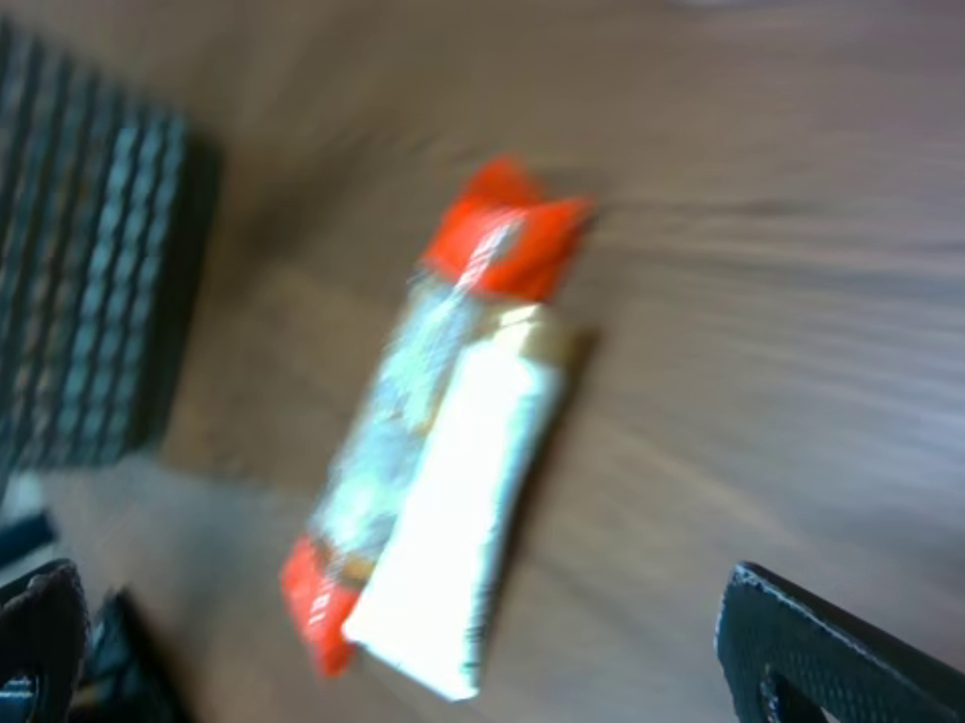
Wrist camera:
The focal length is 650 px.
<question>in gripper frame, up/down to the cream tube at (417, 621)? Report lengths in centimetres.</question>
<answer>19.7 down</answer>
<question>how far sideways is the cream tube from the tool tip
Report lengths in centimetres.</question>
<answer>0.8 right</answer>
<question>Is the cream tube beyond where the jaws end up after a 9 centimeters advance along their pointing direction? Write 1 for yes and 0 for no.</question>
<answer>1</answer>
